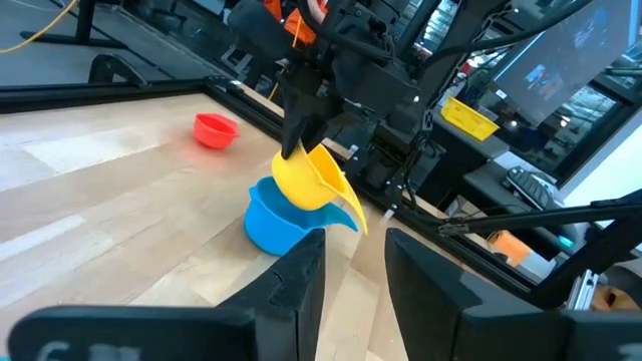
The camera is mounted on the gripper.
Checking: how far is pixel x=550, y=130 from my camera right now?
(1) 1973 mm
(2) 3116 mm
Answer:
(2) 3116 mm
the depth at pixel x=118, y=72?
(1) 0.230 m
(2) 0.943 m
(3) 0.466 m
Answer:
(3) 0.466 m
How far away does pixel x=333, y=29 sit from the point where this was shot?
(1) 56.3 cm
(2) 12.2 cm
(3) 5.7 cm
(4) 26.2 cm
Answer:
(4) 26.2 cm
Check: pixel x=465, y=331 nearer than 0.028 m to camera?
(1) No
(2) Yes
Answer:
(1) No
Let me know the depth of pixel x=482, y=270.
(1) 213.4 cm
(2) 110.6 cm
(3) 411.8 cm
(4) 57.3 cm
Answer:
(4) 57.3 cm
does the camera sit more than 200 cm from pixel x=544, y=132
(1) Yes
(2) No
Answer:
(1) Yes
